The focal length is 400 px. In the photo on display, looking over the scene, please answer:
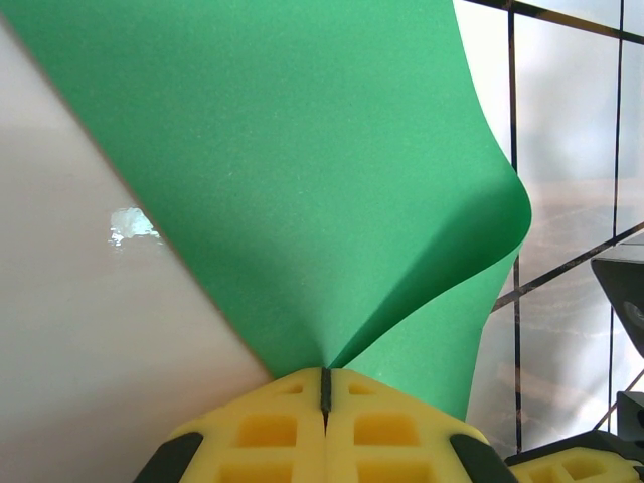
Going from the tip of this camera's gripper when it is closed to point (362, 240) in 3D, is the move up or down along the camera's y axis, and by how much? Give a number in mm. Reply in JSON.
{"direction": "up", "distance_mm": 35}

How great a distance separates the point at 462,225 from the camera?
12.2cm

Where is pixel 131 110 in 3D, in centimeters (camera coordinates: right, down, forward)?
(-3.1, -2.2, 6.6)

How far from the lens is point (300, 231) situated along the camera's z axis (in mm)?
87

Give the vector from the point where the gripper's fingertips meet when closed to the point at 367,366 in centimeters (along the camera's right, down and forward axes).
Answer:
(1.1, -0.3, 0.9)

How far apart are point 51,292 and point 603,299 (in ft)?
0.784

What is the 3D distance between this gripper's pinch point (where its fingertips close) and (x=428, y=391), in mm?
40

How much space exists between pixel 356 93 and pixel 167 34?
0.144 ft

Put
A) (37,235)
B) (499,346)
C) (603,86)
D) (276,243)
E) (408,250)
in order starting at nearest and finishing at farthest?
(37,235) < (276,243) < (408,250) < (499,346) < (603,86)

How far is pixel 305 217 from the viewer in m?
0.088

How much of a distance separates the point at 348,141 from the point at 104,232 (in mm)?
55

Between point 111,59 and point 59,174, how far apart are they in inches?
0.79

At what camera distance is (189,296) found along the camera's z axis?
7.5 centimetres

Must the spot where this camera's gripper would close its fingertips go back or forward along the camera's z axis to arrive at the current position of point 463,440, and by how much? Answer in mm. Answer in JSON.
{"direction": "back", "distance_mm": 32}

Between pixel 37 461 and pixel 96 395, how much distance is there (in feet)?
0.039

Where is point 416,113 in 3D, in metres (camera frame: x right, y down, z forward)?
(0.026, -0.035, 0.106)

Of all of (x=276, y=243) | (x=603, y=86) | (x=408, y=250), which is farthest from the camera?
(x=603, y=86)

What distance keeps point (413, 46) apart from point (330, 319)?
0.240ft

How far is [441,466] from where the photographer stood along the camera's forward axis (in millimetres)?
56

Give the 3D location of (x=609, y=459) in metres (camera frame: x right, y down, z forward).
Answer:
(0.088, 0.066, 0.121)

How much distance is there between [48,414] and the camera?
0.208 ft

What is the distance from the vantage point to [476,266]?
128 millimetres

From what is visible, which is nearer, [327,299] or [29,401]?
[29,401]

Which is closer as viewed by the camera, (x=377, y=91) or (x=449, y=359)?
(x=377, y=91)

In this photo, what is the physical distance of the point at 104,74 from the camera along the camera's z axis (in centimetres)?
6.3

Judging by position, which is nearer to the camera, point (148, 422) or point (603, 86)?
point (148, 422)

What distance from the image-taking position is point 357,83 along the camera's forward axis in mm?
94
